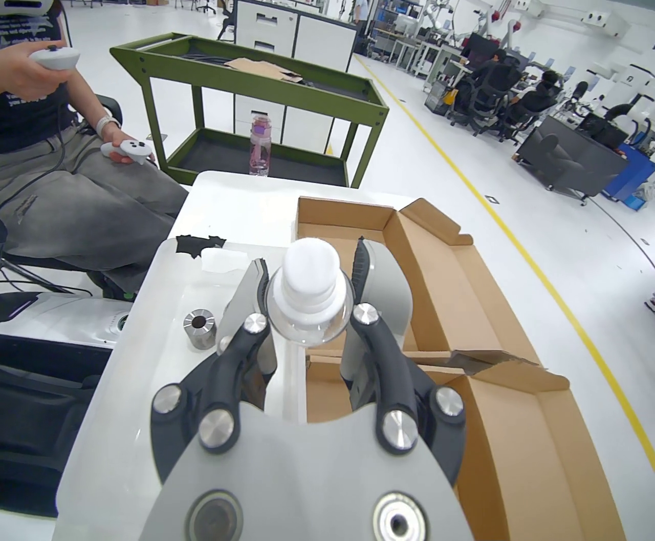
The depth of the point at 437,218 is 56.2 cm.
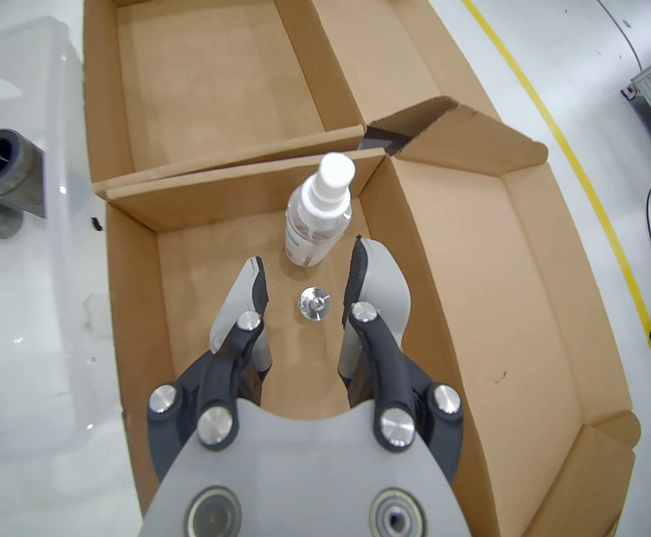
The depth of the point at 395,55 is 29.1 cm.
